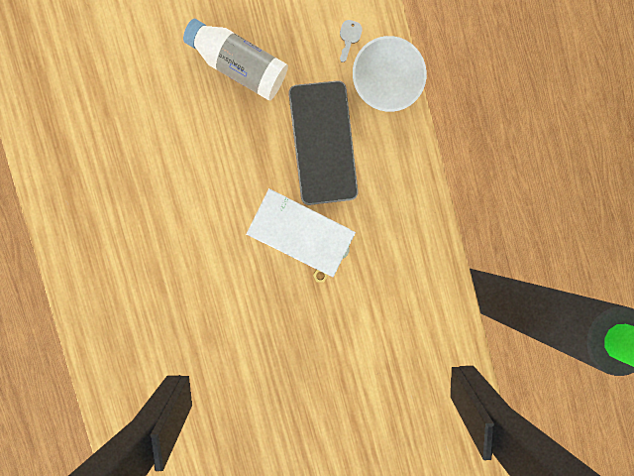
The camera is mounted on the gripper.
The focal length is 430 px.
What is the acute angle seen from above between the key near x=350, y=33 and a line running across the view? 74°
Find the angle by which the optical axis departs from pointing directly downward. 3°
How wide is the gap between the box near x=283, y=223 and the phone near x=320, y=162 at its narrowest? 1.2 centimeters
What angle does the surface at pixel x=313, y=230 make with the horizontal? 0°
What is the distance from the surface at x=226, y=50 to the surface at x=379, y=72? 18.8 centimeters
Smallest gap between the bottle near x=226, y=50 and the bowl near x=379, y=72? 7.7 centimeters
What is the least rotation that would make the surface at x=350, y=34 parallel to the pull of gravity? 90°
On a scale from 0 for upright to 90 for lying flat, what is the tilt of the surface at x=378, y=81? 90°
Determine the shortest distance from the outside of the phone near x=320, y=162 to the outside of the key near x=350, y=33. 2.5 centimeters
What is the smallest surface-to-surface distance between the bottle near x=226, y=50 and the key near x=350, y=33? 6.9 centimeters
